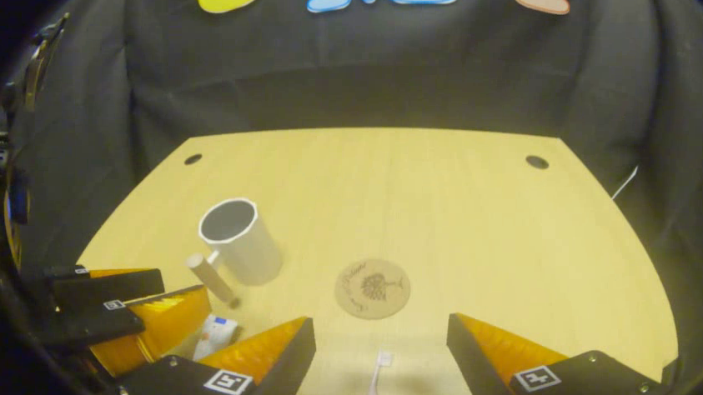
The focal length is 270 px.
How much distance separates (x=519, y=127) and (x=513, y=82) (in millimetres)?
143

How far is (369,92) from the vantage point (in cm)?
65.0

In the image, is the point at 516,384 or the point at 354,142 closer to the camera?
the point at 516,384

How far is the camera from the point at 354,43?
0.567m

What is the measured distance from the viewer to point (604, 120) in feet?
1.434

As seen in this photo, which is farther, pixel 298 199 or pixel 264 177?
pixel 264 177

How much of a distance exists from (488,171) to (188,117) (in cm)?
100.2

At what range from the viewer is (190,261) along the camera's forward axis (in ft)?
0.735

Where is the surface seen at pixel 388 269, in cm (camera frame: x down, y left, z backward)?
(9.8, -4.3, -30.7)

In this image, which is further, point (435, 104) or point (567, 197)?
point (435, 104)

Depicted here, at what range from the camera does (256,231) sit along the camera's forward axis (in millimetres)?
271

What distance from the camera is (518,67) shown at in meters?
0.475

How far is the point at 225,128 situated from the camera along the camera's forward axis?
2.764 ft

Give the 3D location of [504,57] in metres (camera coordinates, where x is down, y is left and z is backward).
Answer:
(-0.377, -0.346, -0.471)

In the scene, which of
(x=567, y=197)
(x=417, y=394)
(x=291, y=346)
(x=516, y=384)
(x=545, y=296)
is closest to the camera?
(x=516, y=384)

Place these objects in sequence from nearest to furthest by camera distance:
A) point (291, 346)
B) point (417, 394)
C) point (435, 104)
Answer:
point (291, 346) → point (417, 394) → point (435, 104)

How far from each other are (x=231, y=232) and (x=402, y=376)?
10.74 inches

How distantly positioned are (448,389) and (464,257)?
0.192 metres

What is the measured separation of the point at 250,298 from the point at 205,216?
0.405ft

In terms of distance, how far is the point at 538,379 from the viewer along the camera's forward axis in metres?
0.054

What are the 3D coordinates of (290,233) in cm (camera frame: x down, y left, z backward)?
(5.9, 8.9, -38.1)

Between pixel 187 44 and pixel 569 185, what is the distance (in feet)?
3.899

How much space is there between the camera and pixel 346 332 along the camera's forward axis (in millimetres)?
247
